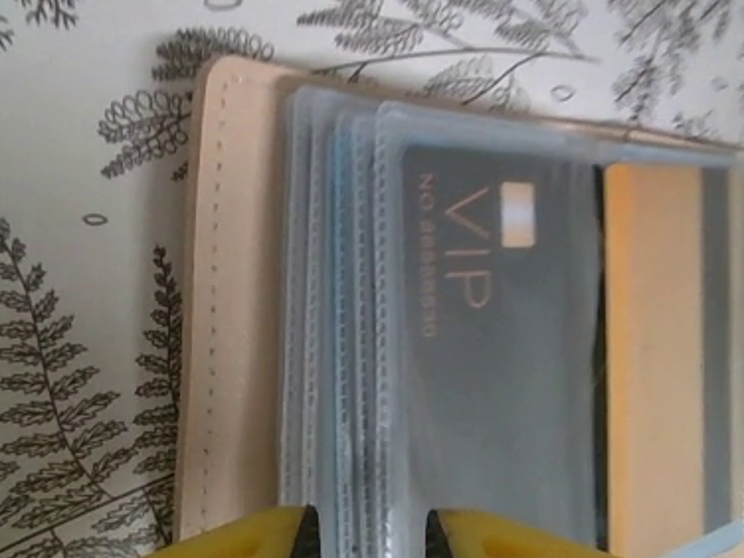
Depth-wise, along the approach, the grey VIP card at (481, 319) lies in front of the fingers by 0.041 metres.
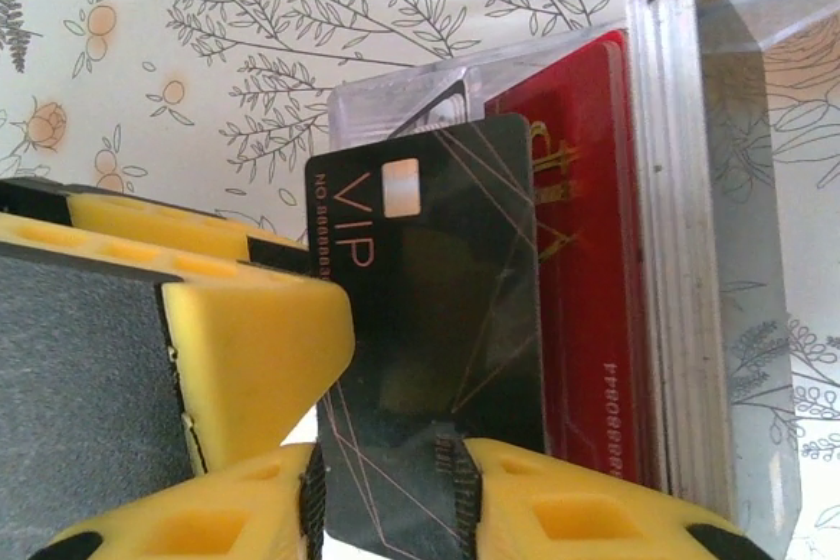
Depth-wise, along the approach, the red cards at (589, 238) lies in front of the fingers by 0.014 metres.
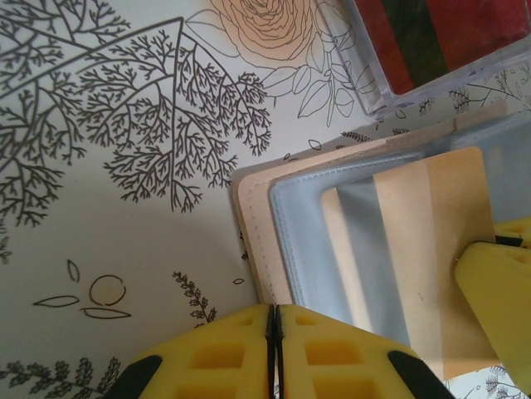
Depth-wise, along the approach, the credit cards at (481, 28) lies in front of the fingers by 0.035 metres.
